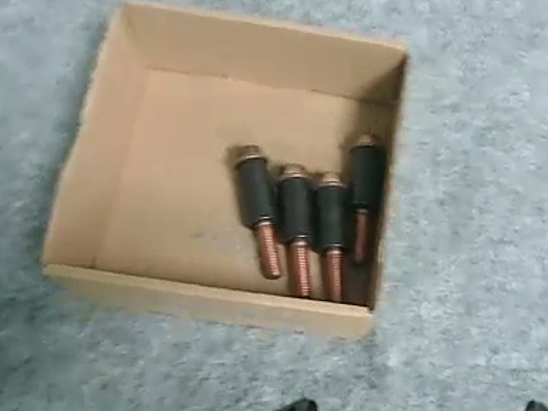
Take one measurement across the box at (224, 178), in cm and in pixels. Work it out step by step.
Physical size ≈ 15.7 cm
Endpoints: (204, 317), (248, 19)
Size in pixels = √((248 - 204)² + (317 - 19)²) = 301 px
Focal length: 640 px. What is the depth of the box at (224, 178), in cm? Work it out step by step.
Distance = focal length · physical size / size in pixels = 640 · 15.7 / 301 = 33.4 cm
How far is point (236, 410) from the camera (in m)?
0.328
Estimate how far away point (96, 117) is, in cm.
32.6
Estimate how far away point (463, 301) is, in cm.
35.4
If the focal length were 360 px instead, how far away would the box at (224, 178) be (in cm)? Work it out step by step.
Distance = focal length · physical size / size in pixels = 360 · 15.7 / 301 = 18.8 cm
